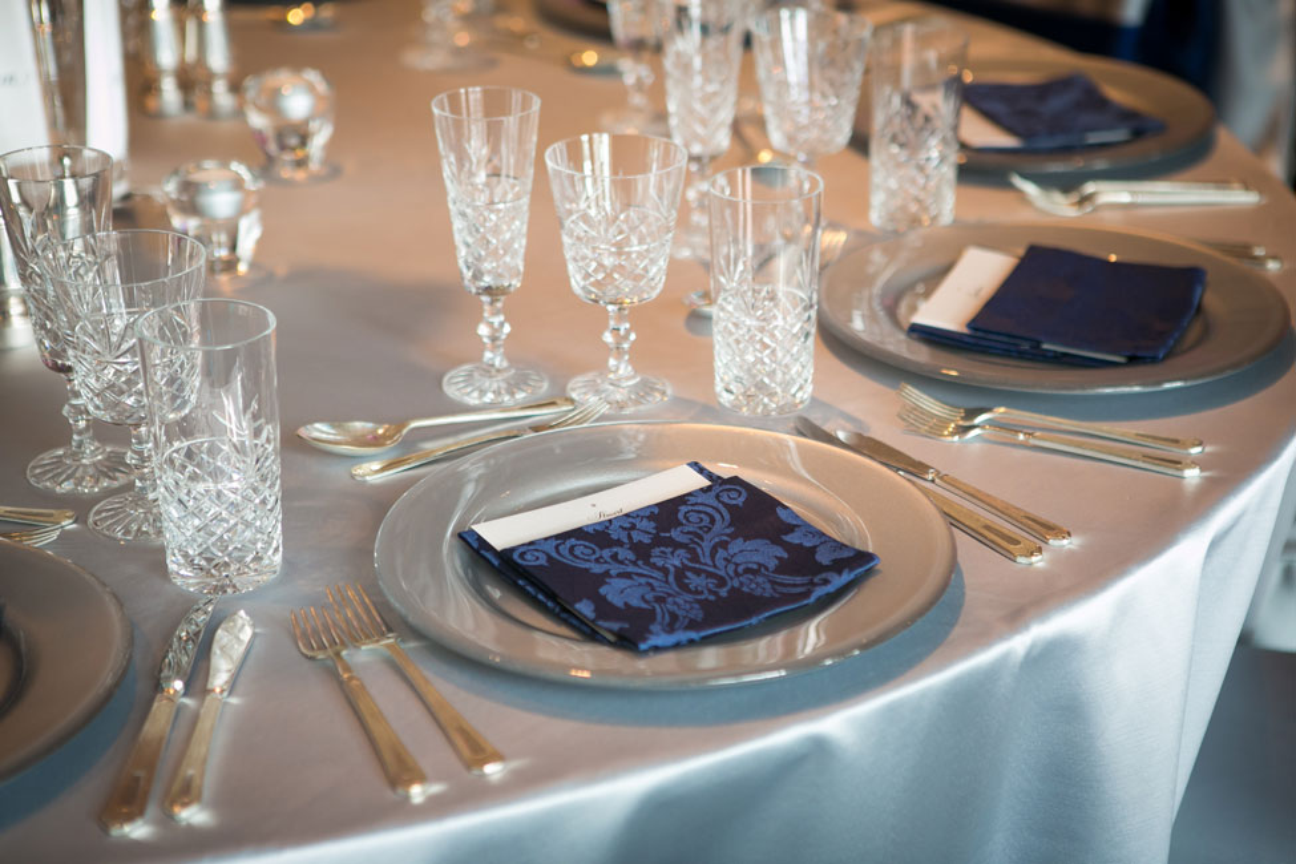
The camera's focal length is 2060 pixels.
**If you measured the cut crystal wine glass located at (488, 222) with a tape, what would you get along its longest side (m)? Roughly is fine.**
0.19

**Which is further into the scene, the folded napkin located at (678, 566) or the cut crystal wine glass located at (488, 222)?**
cut crystal wine glass

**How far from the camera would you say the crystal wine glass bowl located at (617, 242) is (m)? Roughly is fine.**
1.18

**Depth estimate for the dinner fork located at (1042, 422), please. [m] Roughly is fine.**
1.18

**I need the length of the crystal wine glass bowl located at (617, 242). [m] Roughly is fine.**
0.16

